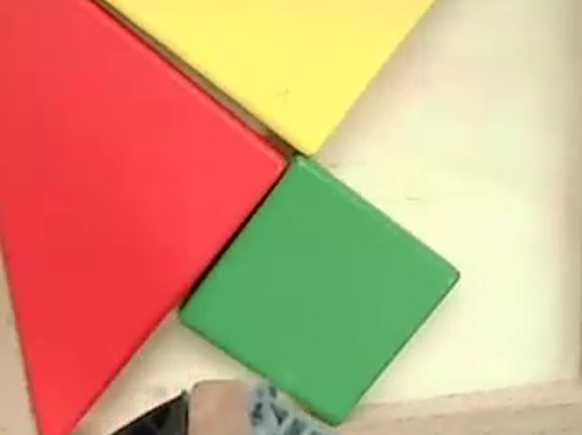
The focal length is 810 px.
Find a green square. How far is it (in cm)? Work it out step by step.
Pixel: (320, 286)
Endpoints: (260, 373), (380, 213)
Apparent size = sqrt((380 - 260)^2 + (373 - 213)^2) = 200 px
Actual size ≈ 3.5 cm
Distance from the camera = focal length * actual size / apparent size = 810 * 3.5 / 200 = 14.2 cm
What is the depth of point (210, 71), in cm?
13.0
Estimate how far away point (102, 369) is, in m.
0.144
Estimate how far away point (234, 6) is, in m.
0.128
